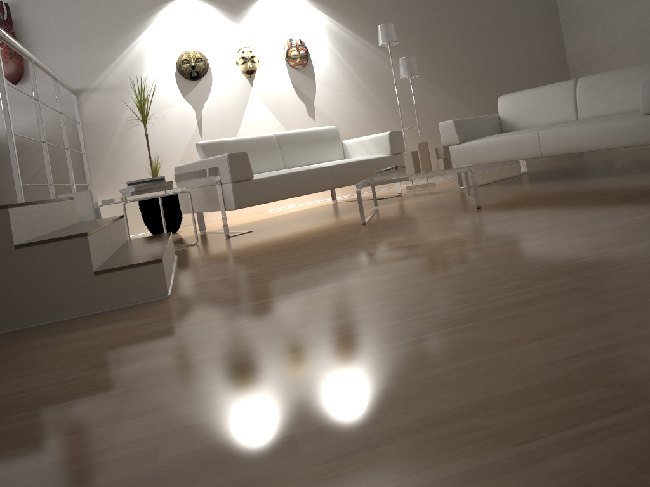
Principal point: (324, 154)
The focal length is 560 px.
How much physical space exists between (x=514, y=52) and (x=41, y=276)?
5783 millimetres

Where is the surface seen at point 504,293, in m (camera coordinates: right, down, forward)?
(0.47, 0.36, 1.45)

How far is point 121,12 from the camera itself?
5.50 metres

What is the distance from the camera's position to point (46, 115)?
5.29 metres

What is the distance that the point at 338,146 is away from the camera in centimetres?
523

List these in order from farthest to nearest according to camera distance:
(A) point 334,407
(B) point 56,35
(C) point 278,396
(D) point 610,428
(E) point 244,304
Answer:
(B) point 56,35 → (E) point 244,304 → (C) point 278,396 → (A) point 334,407 → (D) point 610,428

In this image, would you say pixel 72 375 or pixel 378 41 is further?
pixel 378 41

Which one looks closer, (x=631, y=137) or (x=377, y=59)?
(x=631, y=137)

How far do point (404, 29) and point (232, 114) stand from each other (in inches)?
84.7

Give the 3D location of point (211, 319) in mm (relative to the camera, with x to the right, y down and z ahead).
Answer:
(-342, 500, 1680)

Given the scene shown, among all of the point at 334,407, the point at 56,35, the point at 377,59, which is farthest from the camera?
the point at 377,59

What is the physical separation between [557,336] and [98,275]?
1.64 m

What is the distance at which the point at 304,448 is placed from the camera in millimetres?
831

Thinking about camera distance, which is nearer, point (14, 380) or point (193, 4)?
point (14, 380)

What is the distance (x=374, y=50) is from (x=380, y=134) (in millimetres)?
1552

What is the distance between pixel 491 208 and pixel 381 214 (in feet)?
2.71

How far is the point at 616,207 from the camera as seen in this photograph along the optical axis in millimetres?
2487

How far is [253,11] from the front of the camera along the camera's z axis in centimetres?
582

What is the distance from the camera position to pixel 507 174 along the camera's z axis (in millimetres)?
5319

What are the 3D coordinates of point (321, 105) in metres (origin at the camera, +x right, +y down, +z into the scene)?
(-0.04, -0.52, 5.94)

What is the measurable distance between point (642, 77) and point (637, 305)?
3.36m

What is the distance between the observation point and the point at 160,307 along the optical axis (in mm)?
1968

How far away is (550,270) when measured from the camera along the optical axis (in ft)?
5.26
